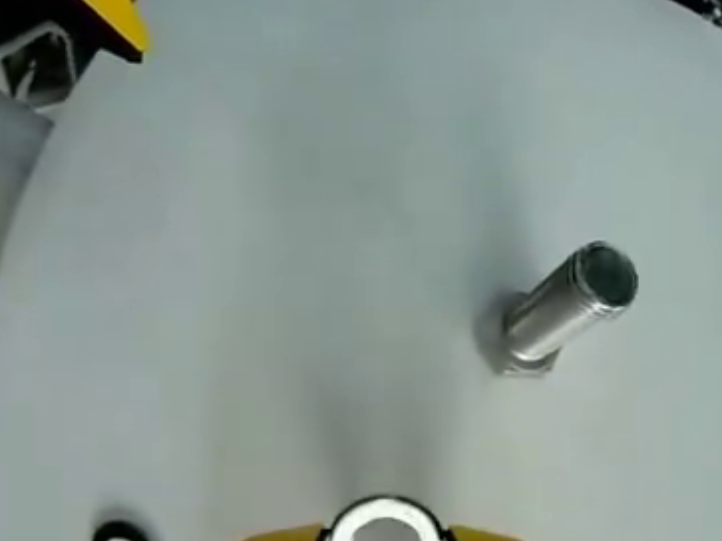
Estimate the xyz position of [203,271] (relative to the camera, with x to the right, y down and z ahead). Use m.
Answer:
(-0.062, -0.001, 0.159)

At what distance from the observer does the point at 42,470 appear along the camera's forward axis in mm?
127

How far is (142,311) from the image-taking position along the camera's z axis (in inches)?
6.04

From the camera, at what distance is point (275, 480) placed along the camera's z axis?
129 millimetres

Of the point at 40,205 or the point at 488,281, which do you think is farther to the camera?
the point at 40,205

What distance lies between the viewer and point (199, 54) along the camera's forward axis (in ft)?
0.705

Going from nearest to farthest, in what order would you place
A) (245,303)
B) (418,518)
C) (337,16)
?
(418,518) < (245,303) < (337,16)

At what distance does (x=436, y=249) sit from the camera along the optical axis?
0.162m

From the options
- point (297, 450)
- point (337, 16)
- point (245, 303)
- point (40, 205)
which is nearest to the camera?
point (297, 450)

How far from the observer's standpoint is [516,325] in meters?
0.128

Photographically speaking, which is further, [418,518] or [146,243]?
[146,243]

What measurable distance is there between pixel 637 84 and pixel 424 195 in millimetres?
184

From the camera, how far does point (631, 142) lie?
191 millimetres

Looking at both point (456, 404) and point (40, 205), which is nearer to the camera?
point (456, 404)

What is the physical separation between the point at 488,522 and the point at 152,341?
0.142m

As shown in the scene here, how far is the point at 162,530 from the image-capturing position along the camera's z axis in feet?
0.395

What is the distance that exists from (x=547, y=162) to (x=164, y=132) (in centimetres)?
18.6

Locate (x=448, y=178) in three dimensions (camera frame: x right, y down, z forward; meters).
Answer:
(0.037, -0.040, 0.175)

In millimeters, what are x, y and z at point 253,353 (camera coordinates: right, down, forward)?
(-39, 29, 147)

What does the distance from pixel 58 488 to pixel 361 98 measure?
0.222 metres

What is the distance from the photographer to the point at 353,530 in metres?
0.111

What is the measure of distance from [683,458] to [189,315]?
0.699 ft

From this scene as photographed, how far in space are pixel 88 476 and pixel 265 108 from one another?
182 millimetres
